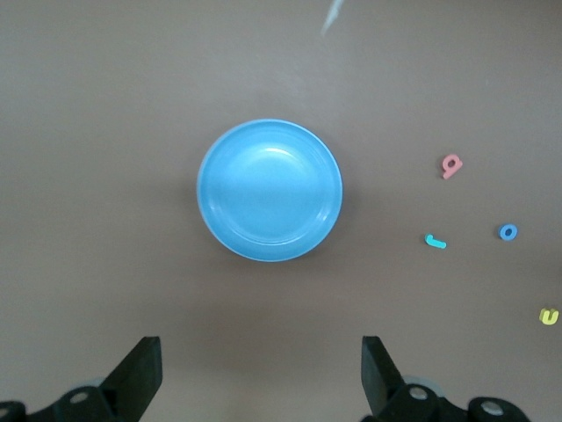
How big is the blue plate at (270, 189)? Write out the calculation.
True span: about 19.7 cm
Edge pixels: (218, 139), (320, 241)
Span in the image = sqrt((320 - 218)^2 + (241 - 139)^2) = 144 px
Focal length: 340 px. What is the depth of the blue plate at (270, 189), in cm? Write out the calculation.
Distance from the camera = focal length * true span / span in the image = 340 * 19.7 / 144 = 46.5 cm
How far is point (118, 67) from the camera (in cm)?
44.9
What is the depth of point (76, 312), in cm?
53.1
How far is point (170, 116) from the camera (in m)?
0.464
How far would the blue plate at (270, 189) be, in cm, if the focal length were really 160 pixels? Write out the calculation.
Distance from the camera = focal length * true span / span in the image = 160 * 19.7 / 144 = 21.9 cm
